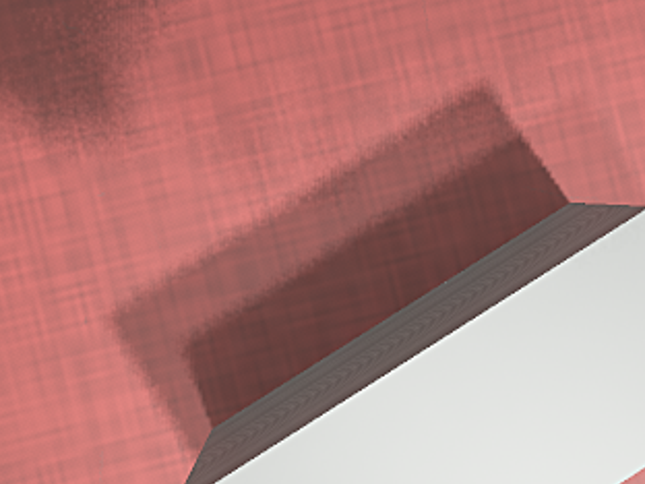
Prompt: For this image, determine the depth of the block at pixel (462, 429).
Response: About 19.8 cm

Prompt: What's the distance between the point at (83, 58) and the block at pixel (462, 429)?
Response: About 14.2 cm

Prompt: Give me the range from the camera to the point at (379, 152).
Response: About 26.2 cm

Prompt: i need the depth for the point at (577, 71)
Response: About 26.0 cm

Prompt: Depth of the point at (290, 112) from the viewer?
Response: About 26.1 cm

Prompt: Distance, the point at (131, 79) to the point at (379, 152)?
Response: About 7.0 cm

